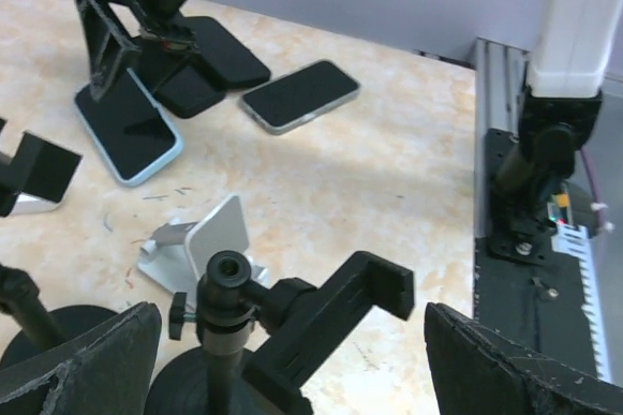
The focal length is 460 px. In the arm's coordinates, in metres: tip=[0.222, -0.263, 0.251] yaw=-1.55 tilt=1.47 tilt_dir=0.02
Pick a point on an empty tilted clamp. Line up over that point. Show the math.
Empty tilted clamp: pixel (331, 322)
Where the gripper would land: (287, 335)
Gap right in the picture ≈ 0.016 m
Gap up in the picture ≈ 0.008 m
Picture right, in the arm's axes = (cos(yaw), sin(yaw)) = (cos(-1.55), sin(-1.55)) = (0.021, -1.000)
Picture up, in the arm's axes = (-sin(yaw), cos(yaw)) = (1.000, 0.021)
Move = gap right · picture right + gap up · picture up = 0.016 · (0.021, -1.000) + 0.008 · (1.000, 0.021) = (0.008, -0.016) m
Goal = tip + move = (0.222, -0.263) + (0.008, -0.016) = (0.230, -0.279) m
Length of the move = √(0.008² + (-0.016)²) = 0.018 m
Lined up before moving (within 0.02 m)? 0.018 < 0.02, so yes
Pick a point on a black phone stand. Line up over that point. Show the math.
Black phone stand: pixel (230, 322)
Where the gripper would land: (287, 335)
Gap right in the picture ≈ -0.023 m
Gap up in the picture ≈ 0.020 m
Picture right, in the arm's axes = (cos(yaw), sin(yaw)) = (cos(-1.55), sin(-1.55)) = (0.021, -1.000)
Picture up, in the arm's axes = (-sin(yaw), cos(yaw)) = (1.000, 0.021)
Move = gap right · picture right + gap up · picture up = -0.023 · (0.021, -1.000) + 0.020 · (1.000, 0.021) = (0.020, 0.023) m
Goal = tip + move = (0.222, -0.263) + (0.020, 0.023) = (0.242, -0.240) m
Length of the move = √(0.020² + 0.023²) = 0.030 m
Lined up before moving (within 0.02 m)? 0.030 ≥ 0.02, so no
